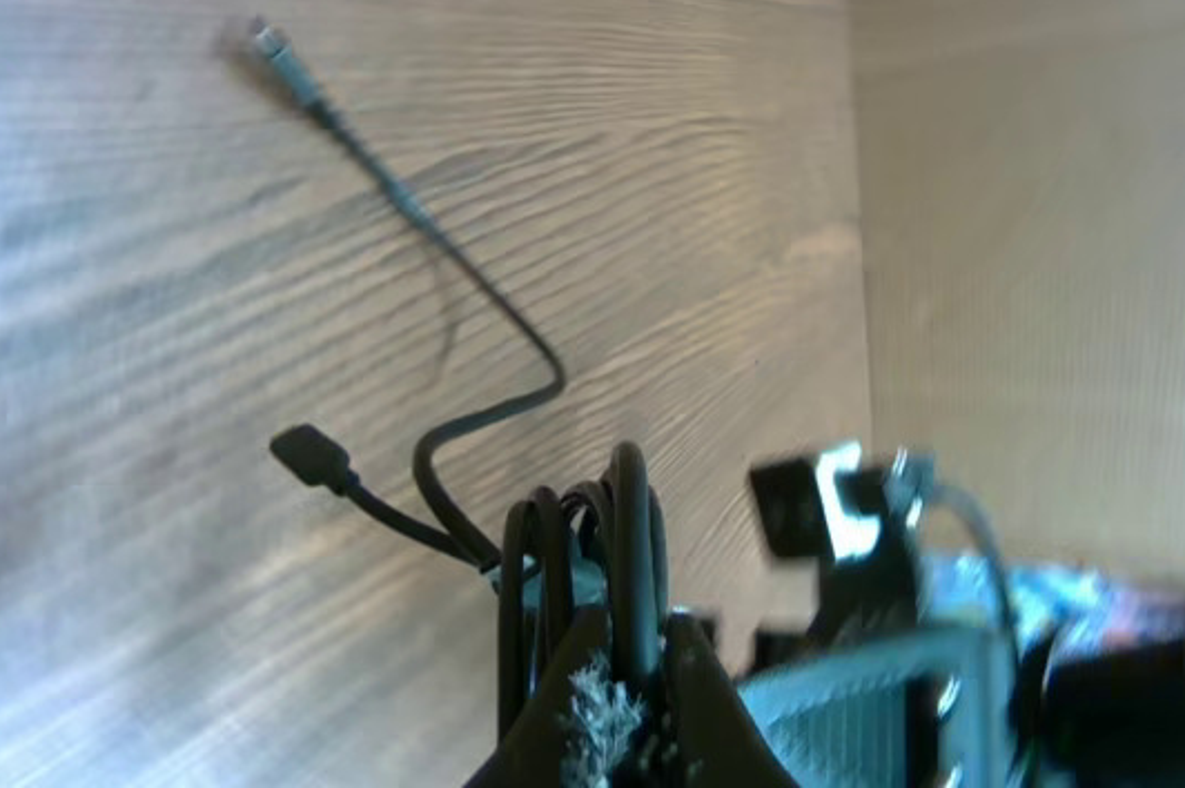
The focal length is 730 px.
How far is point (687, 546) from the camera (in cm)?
50.9
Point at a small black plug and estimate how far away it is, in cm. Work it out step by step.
Position in the image: (308, 452)
Edge pixels: (287, 431), (345, 489)
Size in pixels = √((345 - 287)² + (489 - 431)²) = 82 px
Physical size ≈ 3.1 cm
Depth = focal length × physical size / size in pixels = 730 × 3.1 / 82 = 27.6 cm
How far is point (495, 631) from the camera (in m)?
0.345
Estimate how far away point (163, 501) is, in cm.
21.8
